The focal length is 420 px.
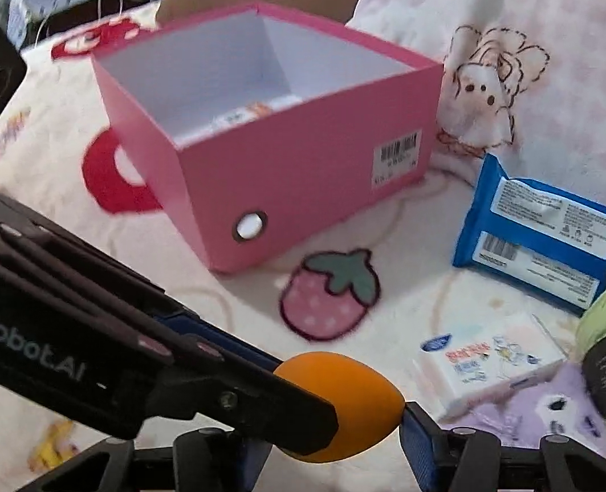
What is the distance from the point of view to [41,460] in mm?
193

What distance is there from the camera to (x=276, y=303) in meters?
0.272

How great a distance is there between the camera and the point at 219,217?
25.5 cm

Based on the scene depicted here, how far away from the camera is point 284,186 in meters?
0.271

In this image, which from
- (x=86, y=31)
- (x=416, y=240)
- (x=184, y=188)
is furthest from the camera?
(x=86, y=31)

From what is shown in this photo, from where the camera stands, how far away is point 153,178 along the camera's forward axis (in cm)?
32.5

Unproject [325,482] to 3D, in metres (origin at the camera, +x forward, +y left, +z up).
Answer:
(0.186, -0.010, -0.115)

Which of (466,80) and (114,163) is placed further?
(114,163)

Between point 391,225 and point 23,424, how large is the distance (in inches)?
11.67

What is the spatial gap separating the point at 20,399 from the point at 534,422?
0.994 feet

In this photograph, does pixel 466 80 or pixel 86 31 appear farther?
pixel 86 31

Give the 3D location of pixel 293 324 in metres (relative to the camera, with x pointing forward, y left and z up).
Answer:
(0.259, 0.006, -0.048)

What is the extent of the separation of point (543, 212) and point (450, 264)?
0.077 metres

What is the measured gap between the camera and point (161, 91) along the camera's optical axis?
45.7 centimetres

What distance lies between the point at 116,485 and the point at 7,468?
21.3 cm

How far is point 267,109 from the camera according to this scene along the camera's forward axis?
0.394 meters

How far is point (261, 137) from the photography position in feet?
0.778

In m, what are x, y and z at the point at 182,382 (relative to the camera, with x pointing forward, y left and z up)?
(0.085, 0.026, -0.028)

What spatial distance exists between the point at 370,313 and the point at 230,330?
0.088 metres

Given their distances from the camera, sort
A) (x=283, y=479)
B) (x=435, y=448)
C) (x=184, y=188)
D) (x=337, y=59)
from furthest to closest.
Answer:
(x=337, y=59) → (x=184, y=188) → (x=283, y=479) → (x=435, y=448)

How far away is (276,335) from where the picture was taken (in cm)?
25.3

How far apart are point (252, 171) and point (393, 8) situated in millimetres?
272
